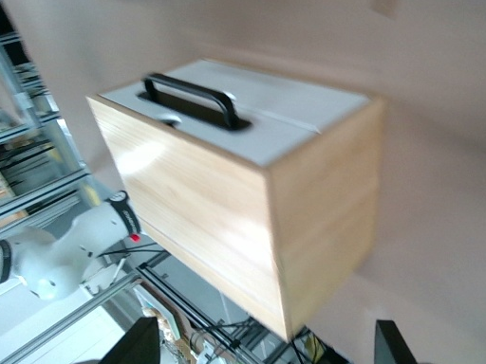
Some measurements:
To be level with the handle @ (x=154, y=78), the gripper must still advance 30 cm.
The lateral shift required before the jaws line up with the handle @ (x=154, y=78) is 16 cm to the left.
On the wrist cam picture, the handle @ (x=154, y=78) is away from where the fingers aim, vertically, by 17 cm up.
